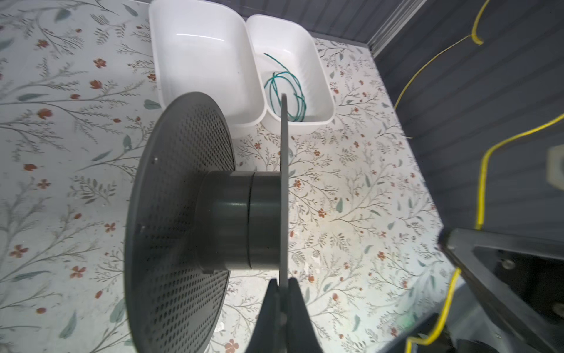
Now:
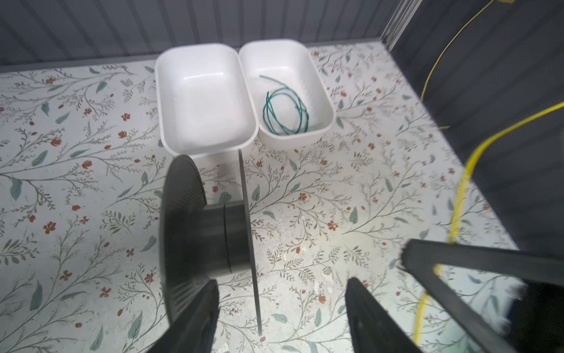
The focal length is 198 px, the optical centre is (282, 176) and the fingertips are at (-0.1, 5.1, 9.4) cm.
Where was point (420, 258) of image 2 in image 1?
[460, 241]
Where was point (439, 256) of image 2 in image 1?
[475, 240]
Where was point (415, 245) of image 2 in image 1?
[456, 230]
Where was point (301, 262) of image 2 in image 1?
[294, 245]
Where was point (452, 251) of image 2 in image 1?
[485, 236]
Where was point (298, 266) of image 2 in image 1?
[291, 248]
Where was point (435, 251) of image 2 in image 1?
[472, 235]
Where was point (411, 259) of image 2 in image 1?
[452, 241]
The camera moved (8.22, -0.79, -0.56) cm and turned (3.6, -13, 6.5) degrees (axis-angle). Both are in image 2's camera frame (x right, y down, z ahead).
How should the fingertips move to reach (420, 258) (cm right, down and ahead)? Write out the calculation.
Match in image 1: (460, 241)
Lens distortion: small
Without the rotation = (460, 241) rotated by (-3.6, 13, -6.5) degrees = (581, 247)
Shift in x = 581 - 420 = 161 px
Pixels from centre = 581 - 282 = 299 px
Depth = (focal length · move right - pixels from centre · move ahead) / shift = (198 · 8.22 - 299 · (-0.56)) / 161 = (1627.56 - (-167.44)) / 161 = 1795 / 161 = 11.1 cm
Right of the camera ≈ 7.7 cm
Down from the camera ≈ 4.3 cm
Offset = (right, down, depth) - fingertips = (7.7, 4.3, 11.1) - (-0.1, 5.1, 9.4) = (7.8, -0.8, 1.7) cm
Between the fingers? no
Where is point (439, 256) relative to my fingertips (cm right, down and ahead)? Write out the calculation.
Match in image 1: (475, 240)
Lens distortion: small
Without the rotation = (475, 240) rotated by (-3.6, 13, -6.5) degrees = (608, 245)
Shift in x = 608 - 439 = 169 px
Pixels from centre = 608 - 282 = 326 px
Depth = (focal length · move right - pixels from centre · move ahead) / shift = (198 · 8.22 - 326 · (-0.56)) / 169 = (1627.56 - (-182.56)) / 169 = 1810.12 / 169 = 10.7 cm
Right of the camera ≈ 8.5 cm
Down from the camera ≈ 4.0 cm
Offset = (right, down, depth) - fingertips = (8.5, 4.0, 10.7) - (-0.1, 5.1, 9.4) = (8.6, -1.1, 1.3) cm
Between the fingers? no
